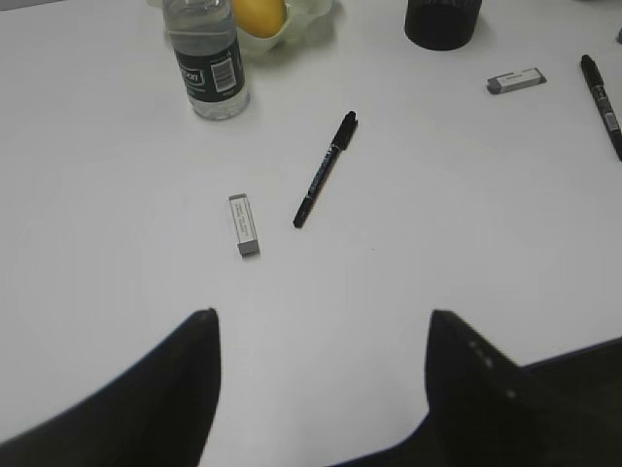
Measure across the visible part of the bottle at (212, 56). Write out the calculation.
Actual size: about 5.4 cm
Opposite edges: (177, 63), (239, 51)
Size in pixels = sqrt((239 - 177)^2 + (63 - 51)^2) = 63 px
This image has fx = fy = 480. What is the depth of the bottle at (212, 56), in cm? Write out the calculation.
Depth = focal length * actual size / size in pixels = 480 * 5.4 / 63 = 41.1 cm
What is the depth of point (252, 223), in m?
0.385
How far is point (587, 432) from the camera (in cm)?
6.9
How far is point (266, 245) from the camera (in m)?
0.379
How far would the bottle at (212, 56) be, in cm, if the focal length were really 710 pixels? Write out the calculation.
Depth = focal length * actual size / size in pixels = 710 * 5.4 / 63 = 60.9 cm
